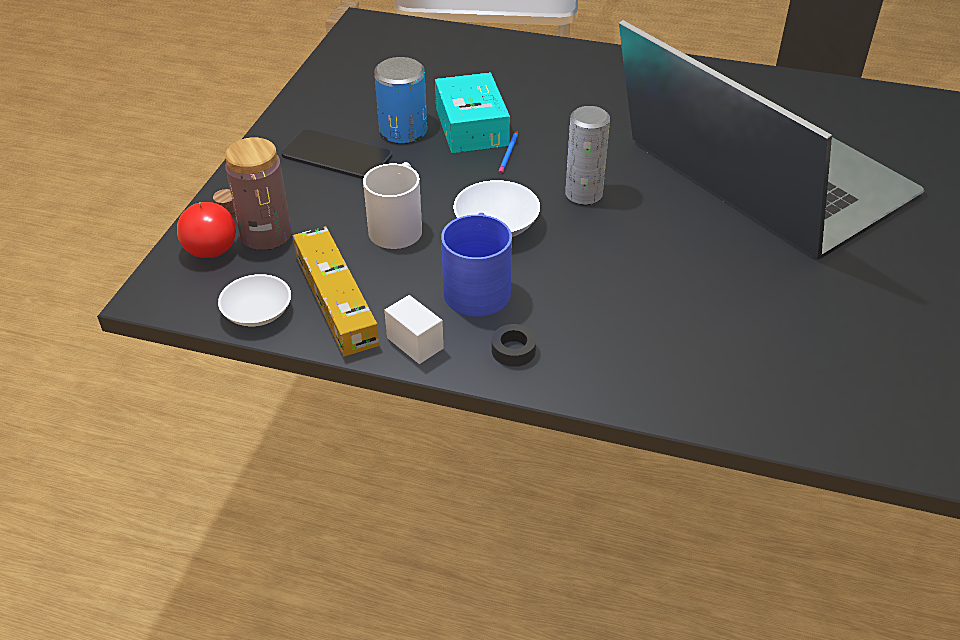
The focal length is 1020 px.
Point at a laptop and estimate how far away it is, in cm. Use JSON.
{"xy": [754, 150], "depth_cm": 131.1}
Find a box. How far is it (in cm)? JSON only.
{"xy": [336, 291], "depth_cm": 125.8}
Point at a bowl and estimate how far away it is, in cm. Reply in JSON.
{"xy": [500, 203], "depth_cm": 143.3}
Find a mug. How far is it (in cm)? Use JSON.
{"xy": [476, 275], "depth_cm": 123.4}
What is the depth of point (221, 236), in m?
1.327
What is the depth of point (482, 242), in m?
1.304
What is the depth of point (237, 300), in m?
1.294
